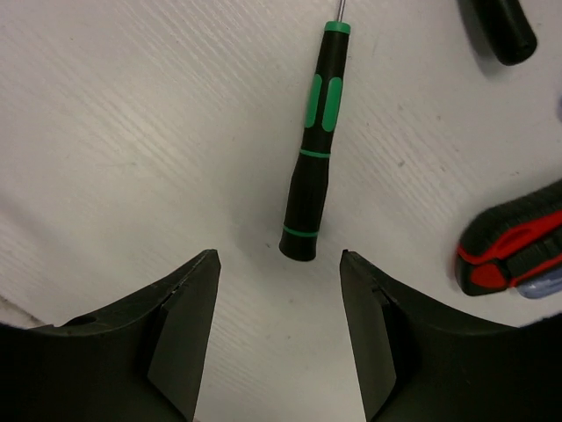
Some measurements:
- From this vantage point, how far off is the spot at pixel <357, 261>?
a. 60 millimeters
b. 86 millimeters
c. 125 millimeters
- c
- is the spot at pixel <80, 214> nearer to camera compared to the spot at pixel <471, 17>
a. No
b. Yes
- a
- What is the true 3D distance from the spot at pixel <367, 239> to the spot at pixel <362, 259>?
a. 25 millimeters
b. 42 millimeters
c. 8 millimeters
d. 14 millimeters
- b
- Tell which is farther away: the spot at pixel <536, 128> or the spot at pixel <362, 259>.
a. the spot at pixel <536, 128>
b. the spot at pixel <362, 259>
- a
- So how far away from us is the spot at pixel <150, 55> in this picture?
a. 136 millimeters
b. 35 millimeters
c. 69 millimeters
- a
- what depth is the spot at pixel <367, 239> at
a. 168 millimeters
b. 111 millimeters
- a
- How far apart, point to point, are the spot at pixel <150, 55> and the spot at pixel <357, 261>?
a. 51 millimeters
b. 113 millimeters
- b
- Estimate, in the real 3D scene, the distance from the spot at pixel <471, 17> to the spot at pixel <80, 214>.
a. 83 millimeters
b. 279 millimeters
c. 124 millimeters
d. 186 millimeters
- d
